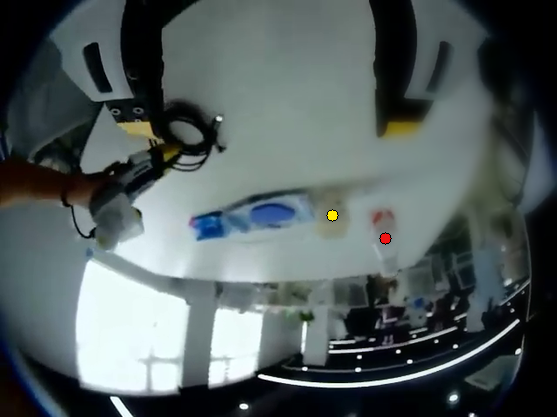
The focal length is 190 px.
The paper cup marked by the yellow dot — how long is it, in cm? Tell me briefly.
It's about 9.6 cm long.
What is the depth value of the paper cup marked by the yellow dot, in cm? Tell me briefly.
Close to 31.3 cm.
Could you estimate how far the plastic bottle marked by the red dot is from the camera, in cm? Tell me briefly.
26.4 cm.
